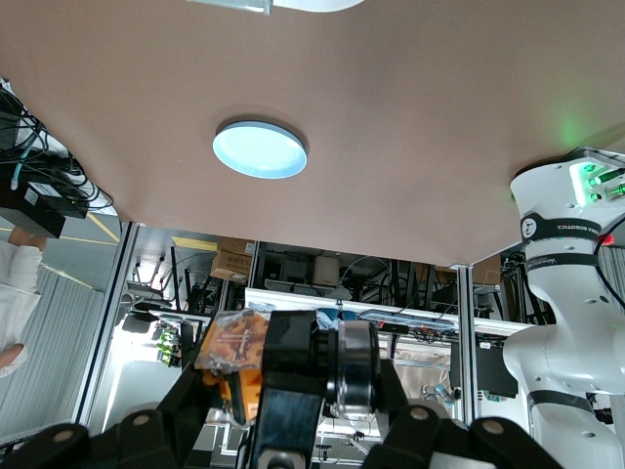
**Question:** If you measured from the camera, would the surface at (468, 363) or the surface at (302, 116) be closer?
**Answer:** the surface at (302, 116)

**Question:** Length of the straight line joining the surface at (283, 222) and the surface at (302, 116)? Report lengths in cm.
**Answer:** 50.1 cm

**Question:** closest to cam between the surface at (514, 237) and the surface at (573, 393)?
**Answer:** the surface at (573, 393)

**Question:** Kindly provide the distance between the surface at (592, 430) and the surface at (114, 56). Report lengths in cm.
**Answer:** 96.2 cm

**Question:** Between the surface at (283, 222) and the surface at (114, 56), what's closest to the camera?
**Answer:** the surface at (114, 56)

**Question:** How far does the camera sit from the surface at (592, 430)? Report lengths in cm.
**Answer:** 62.1 cm

